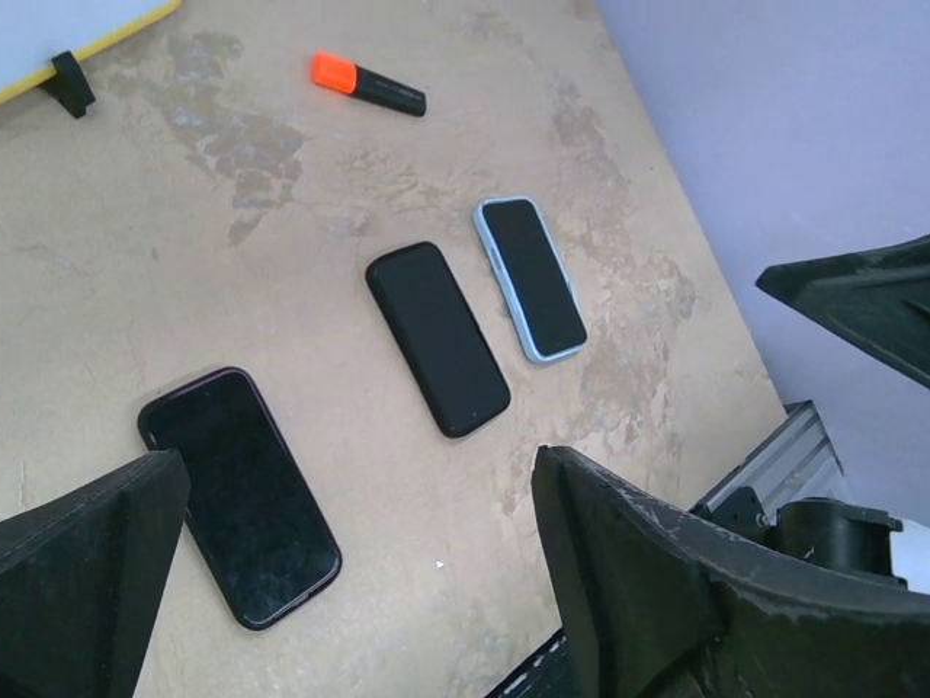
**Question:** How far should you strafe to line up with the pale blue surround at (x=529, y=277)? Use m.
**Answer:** 0.128 meters to the right

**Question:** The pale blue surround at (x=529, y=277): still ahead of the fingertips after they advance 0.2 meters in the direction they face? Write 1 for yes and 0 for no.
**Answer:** 1

